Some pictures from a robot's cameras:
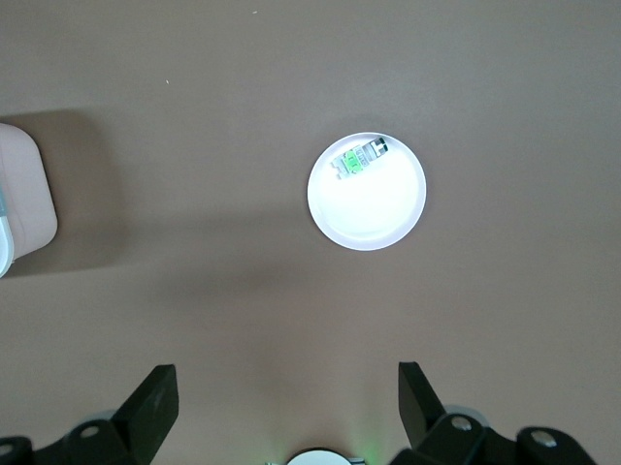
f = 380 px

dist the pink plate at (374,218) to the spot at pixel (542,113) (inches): 11.9
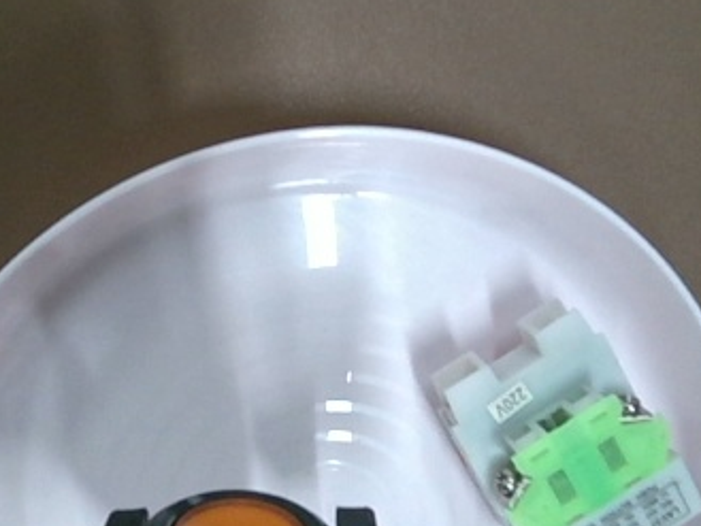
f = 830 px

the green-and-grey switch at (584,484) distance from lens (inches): 6.5
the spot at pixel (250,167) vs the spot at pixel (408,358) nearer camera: spot at pixel (250,167)
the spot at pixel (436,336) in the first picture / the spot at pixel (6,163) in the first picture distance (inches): 27.6
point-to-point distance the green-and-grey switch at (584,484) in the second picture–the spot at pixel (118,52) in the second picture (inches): 4.9
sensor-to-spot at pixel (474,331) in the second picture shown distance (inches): 7.2
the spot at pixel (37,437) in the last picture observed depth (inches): 6.6
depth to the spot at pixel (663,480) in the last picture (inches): 6.7
